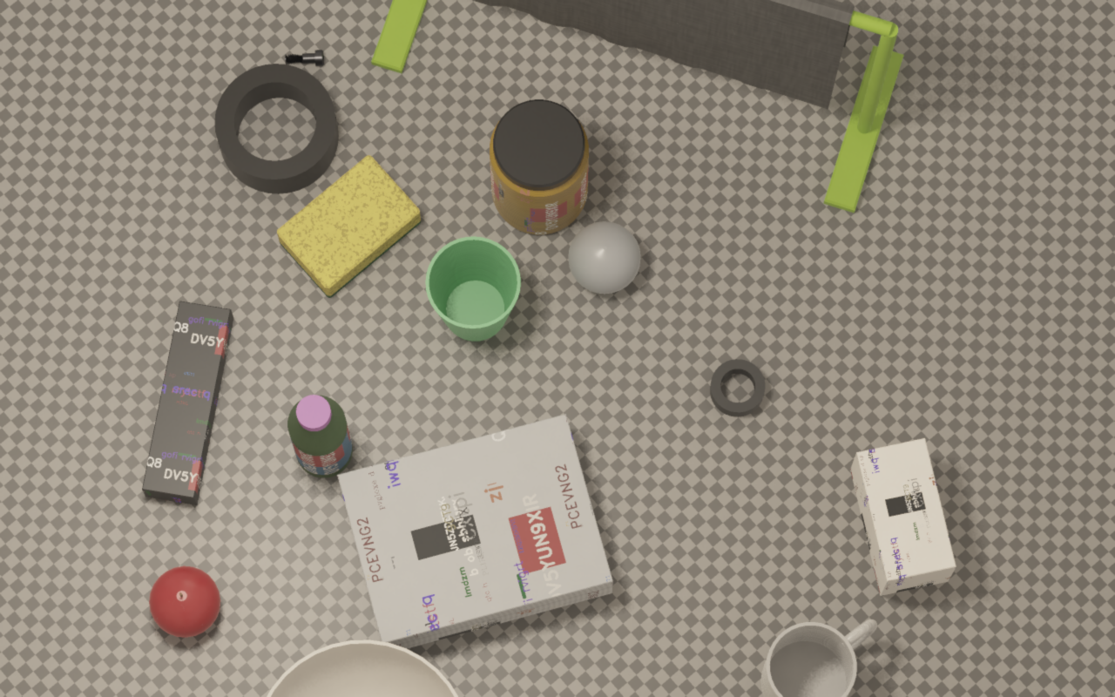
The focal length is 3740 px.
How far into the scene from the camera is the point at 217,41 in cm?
352.5

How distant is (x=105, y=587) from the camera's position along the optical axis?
3.400 meters

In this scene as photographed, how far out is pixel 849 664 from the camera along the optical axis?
10.906 feet

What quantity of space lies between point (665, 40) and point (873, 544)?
0.493 metres

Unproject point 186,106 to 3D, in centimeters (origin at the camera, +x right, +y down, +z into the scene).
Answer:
(-34.8, -22.7, 350.9)

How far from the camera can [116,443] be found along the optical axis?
11.259ft

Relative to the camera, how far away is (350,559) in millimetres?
3406

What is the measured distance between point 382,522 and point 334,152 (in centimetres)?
37.0

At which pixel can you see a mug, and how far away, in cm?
(813,660), 338.0 cm

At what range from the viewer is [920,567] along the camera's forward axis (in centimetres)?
332.8

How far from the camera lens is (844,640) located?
3.298 meters

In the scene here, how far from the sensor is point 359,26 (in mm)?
3528

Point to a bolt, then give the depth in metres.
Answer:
[307,58], 3.508 metres

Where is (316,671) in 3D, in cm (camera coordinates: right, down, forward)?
(-21.5, 28.8, 333.5)

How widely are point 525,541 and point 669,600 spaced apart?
150 mm

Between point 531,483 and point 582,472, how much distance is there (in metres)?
0.046
